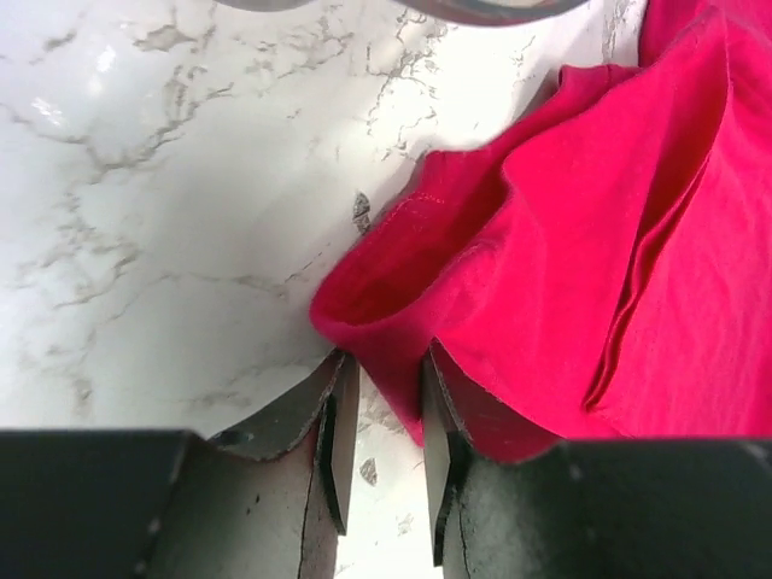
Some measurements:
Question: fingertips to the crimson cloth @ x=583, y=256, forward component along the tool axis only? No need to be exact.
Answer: 0.06m

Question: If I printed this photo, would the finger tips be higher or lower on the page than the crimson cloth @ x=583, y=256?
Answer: lower

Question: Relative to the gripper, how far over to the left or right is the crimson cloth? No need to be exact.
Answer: 0.08m right

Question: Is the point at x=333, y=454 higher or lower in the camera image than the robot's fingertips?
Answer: lower

